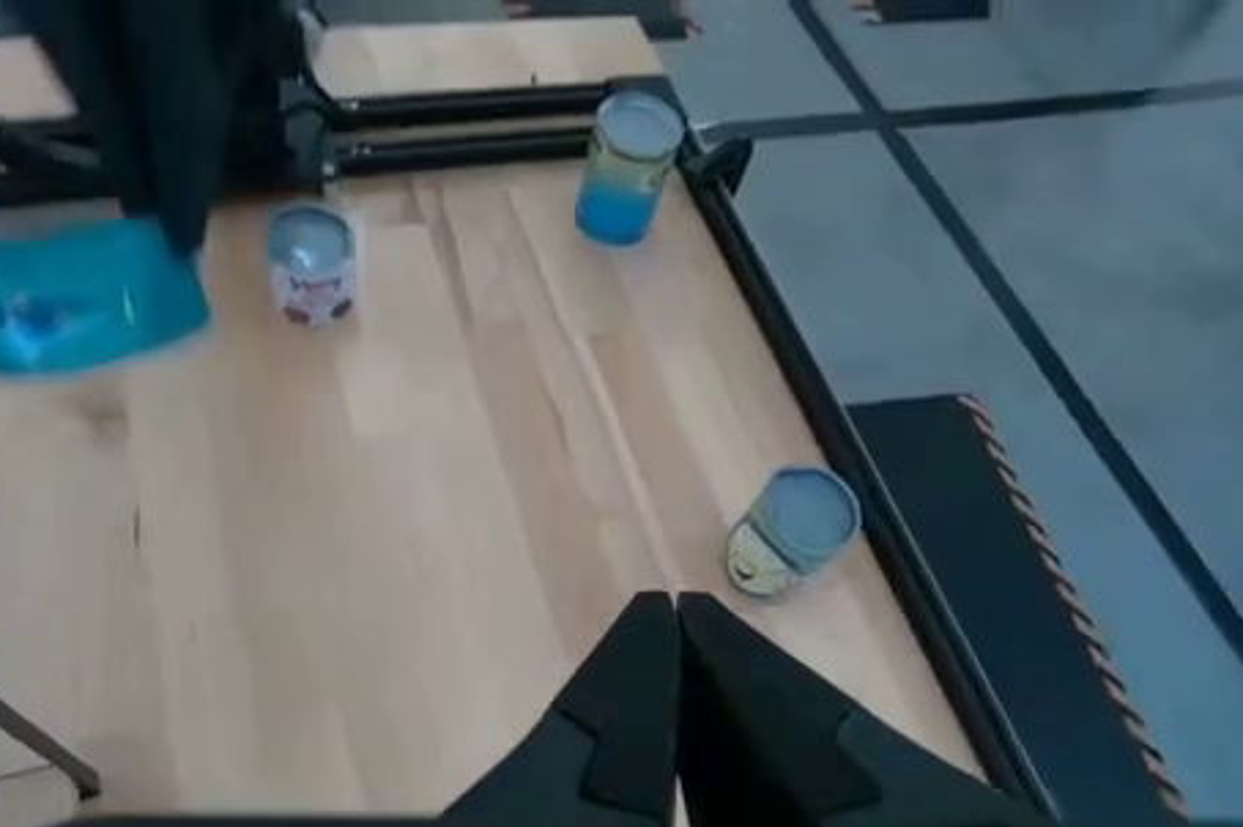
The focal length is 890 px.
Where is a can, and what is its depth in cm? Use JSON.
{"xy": [639, 127], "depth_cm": 68.1}
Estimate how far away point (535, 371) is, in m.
0.667
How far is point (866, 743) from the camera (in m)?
0.068
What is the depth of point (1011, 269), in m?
2.082
